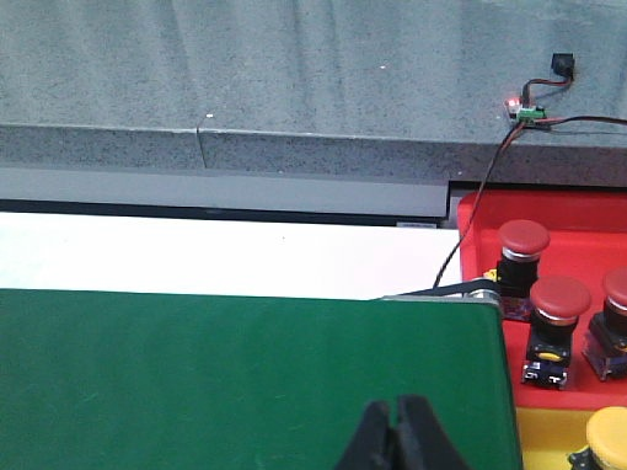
- Which way must the red button near (558, 295) move to be centred horizontally in the photo, right or left?
- left
- Is the red button near (558, 295) too wide to grasp if the fingers open to 20 mm?
- yes
